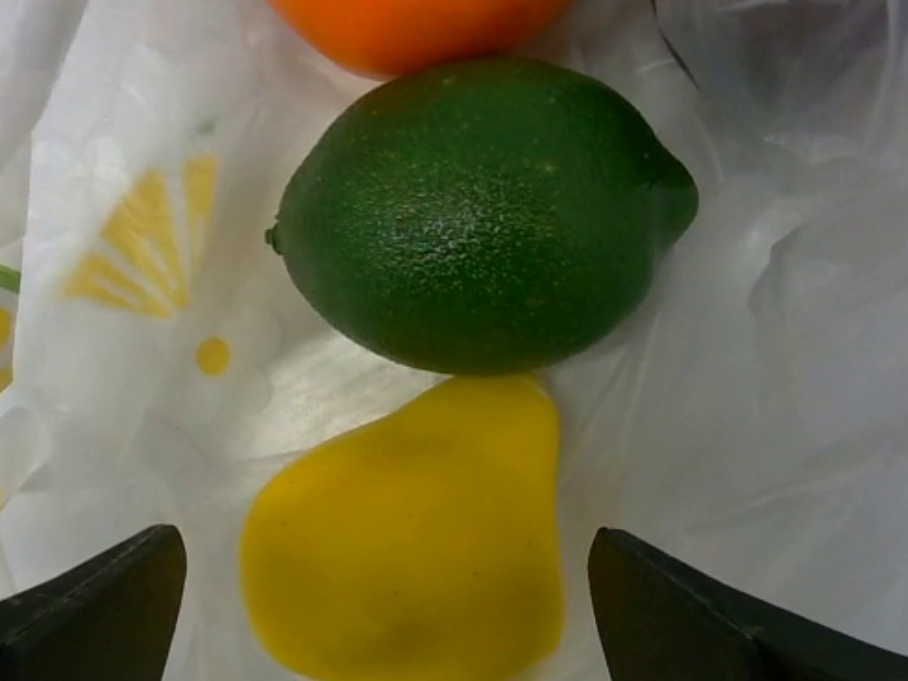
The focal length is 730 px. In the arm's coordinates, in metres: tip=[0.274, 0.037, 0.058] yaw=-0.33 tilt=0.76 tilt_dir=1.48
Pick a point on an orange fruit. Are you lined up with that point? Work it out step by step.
Orange fruit: pixel (387, 37)
Going straight down, the gripper lands at: (396, 529)
Error right in the image: about -0.001 m
Error up in the image: about 0.101 m
Image right, in the arm's axes = (cos(yaw), sin(yaw)) = (cos(-0.33), sin(-0.33)) = (0.946, -0.324)
Image up, in the arm's axes = (-sin(yaw), cos(yaw)) = (0.324, 0.946)
Move = error right * image right + error up * image up = -0.001 * (0.946, -0.324) + 0.101 * (0.324, 0.946) = (0.032, 0.096) m
Goal = tip + move = (0.274, 0.037) + (0.032, 0.096) = (0.306, 0.133) m
Distance to move = sqrt(0.032^2 + 0.096^2) = 0.101 m
Lined up (within 0.02 m)? 0.101 >= 0.02, so no
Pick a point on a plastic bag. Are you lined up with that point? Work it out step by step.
Plastic bag: pixel (773, 424)
Going straight down, the gripper lands at: (396, 529)
Error right in the image: about 0.087 m
Error up in the image: about 0.020 m
Image right, in the arm's axes = (cos(yaw), sin(yaw)) = (cos(-0.33), sin(-0.33)) = (0.946, -0.324)
Image up, in the arm's axes = (-sin(yaw), cos(yaw)) = (0.324, 0.946)
Move = error right * image right + error up * image up = 0.087 * (0.946, -0.324) + 0.020 * (0.324, 0.946) = (0.089, -0.009) m
Goal = tip + move = (0.274, 0.037) + (0.089, -0.009) = (0.363, 0.028) m
Distance to move = sqrt(0.089^2 + (-0.009)^2) = 0.089 m
Lined up (within 0.02 m)? 0.089 >= 0.02, so no
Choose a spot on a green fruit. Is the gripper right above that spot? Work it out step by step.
Green fruit: pixel (483, 217)
Going straight down, the gripper lands at: (396, 529)
Error right in the image: about 0.019 m
Error up in the image: about 0.064 m
Image right, in the arm's axes = (cos(yaw), sin(yaw)) = (cos(-0.33), sin(-0.33)) = (0.946, -0.324)
Image up, in the arm's axes = (-sin(yaw), cos(yaw)) = (0.324, 0.946)
Move = error right * image right + error up * image up = 0.019 * (0.946, -0.324) + 0.064 * (0.324, 0.946) = (0.039, 0.054) m
Goal = tip + move = (0.274, 0.037) + (0.039, 0.054) = (0.313, 0.091) m
Distance to move = sqrt(0.039^2 + 0.054^2) = 0.067 m
Lined up (within 0.02 m)? 0.067 >= 0.02, so no
